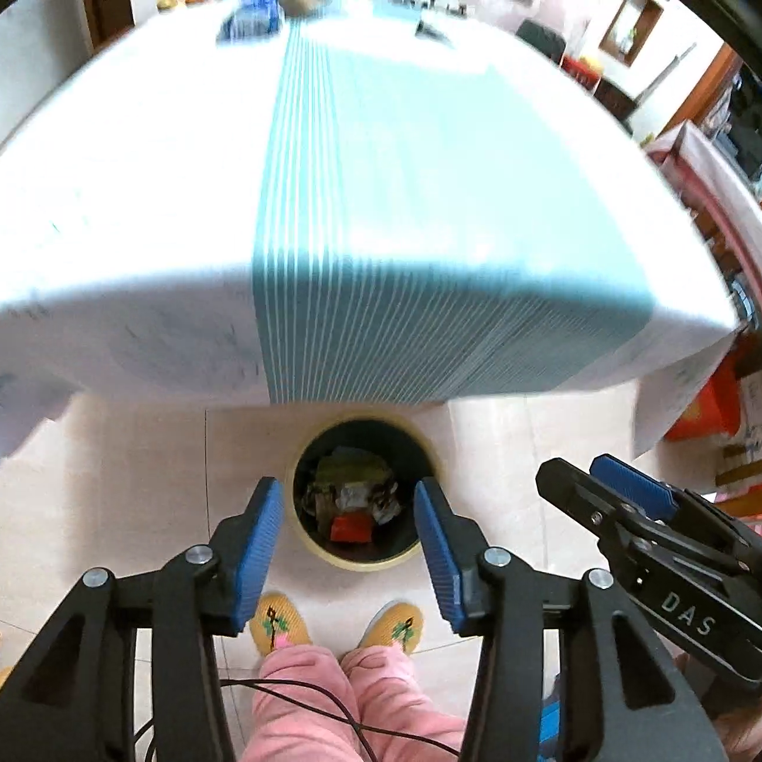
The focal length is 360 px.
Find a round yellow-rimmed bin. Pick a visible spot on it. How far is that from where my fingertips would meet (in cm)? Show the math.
Where the fingertips would meet: at (342, 490), depth: about 13.1 cm
Round yellow-rimmed bin: at (388, 435), depth: about 58.0 cm
Forward = object depth - fingertip depth = 58.0 - 13.1 = 44.9 cm
Right of the fingertips: about 7.5 cm
Down from the fingertips: about 2.8 cm
Total distance = sqrt(forward^2 + right^2 + down^2) = sqrt(44.9^2 + 7.5^2 + 2.8^2) = 45.6 cm
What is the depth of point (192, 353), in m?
0.166
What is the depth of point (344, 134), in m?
0.155
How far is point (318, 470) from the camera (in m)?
0.647
